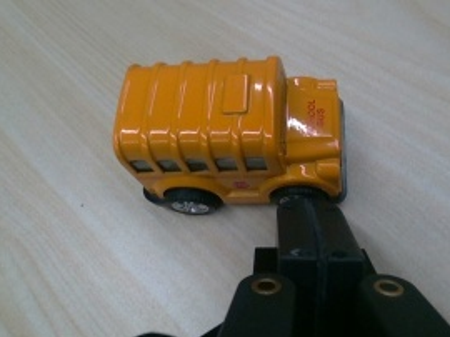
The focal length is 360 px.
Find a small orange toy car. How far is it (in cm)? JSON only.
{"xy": [229, 129], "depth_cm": 9.1}
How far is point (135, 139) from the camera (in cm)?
9.4
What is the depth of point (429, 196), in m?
0.113
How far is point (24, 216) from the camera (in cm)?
12.7
